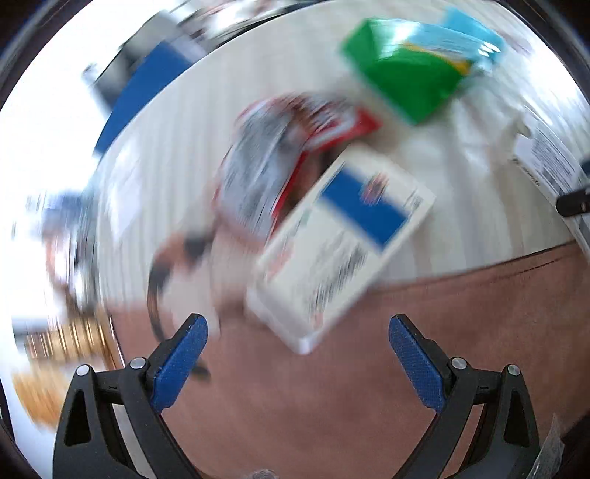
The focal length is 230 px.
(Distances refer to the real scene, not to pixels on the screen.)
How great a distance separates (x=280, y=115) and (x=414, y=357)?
16.6cm

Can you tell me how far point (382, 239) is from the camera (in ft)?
0.42

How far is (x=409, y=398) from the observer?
126mm

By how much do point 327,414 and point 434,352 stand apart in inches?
4.98

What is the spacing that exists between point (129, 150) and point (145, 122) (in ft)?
0.19

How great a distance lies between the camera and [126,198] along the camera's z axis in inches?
11.11

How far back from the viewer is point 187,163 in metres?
0.22

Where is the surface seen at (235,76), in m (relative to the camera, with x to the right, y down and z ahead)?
(-0.076, -0.213, 0.209)

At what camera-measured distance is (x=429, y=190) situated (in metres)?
0.13

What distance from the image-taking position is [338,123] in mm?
135

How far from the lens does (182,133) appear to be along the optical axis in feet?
0.77

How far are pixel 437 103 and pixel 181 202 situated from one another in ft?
0.85

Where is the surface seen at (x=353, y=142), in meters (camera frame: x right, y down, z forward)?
(0.042, -0.080, 0.152)

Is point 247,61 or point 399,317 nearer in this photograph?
point 399,317

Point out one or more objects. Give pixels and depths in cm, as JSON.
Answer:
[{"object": "brown mat", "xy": [332, 405], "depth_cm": 14.8}]

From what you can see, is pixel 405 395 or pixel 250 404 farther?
pixel 250 404

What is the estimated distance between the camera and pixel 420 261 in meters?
0.13

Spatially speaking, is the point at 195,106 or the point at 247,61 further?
the point at 195,106
